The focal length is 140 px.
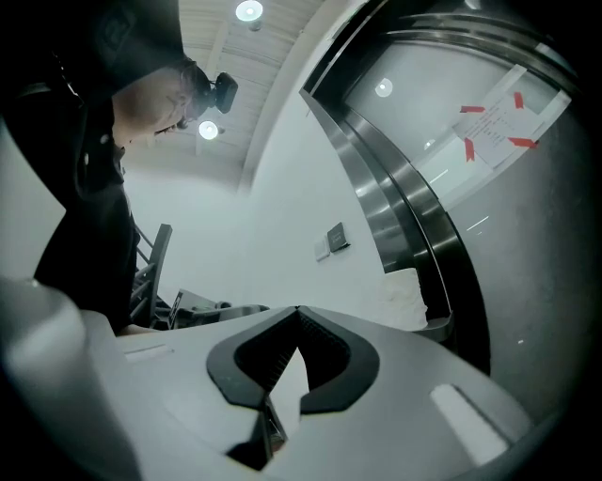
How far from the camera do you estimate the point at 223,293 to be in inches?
110.05

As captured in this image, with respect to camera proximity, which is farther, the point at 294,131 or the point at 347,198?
the point at 294,131

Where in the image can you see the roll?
(404, 295)

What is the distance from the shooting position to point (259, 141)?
3589mm

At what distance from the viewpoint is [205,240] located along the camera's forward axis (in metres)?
3.081

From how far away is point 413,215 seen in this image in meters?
0.428

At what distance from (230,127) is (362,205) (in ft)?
16.447

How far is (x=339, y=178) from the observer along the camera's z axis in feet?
1.854

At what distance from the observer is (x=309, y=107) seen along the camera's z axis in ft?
2.891

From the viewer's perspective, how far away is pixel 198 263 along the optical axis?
110.30 inches

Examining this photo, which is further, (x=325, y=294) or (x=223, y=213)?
(x=223, y=213)

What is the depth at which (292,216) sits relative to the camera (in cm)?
95.2

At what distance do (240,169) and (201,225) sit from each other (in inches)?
101.62

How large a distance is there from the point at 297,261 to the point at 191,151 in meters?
5.873

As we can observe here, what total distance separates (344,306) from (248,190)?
466.0 cm

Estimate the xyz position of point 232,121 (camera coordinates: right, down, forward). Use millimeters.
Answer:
(-2021, -3481, 3251)

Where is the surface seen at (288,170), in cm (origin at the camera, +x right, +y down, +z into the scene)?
(-11.6, -62.2, 121.1)

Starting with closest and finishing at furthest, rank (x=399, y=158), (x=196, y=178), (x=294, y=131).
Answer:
(x=399, y=158) → (x=294, y=131) → (x=196, y=178)
